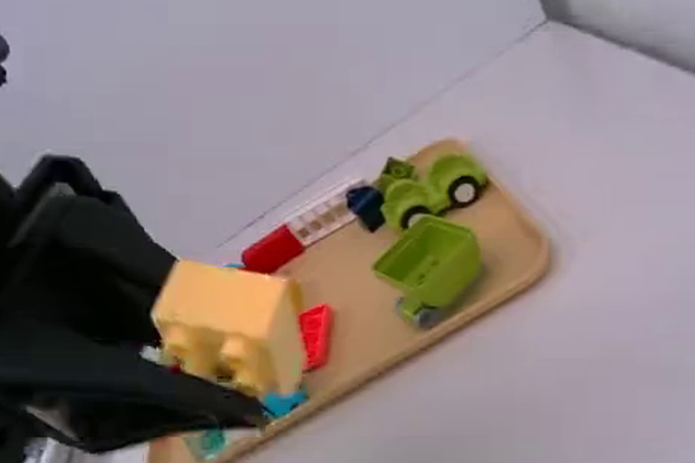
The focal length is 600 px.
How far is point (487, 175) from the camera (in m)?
0.53
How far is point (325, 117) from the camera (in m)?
0.74
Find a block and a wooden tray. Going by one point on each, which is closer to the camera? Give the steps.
Block: pixel (225, 322), depth ≈ 16.5 cm
Wooden tray: pixel (374, 340), depth ≈ 47.5 cm
Comparison: 16.5 < 47.5
Closer: block
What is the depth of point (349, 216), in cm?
62.9
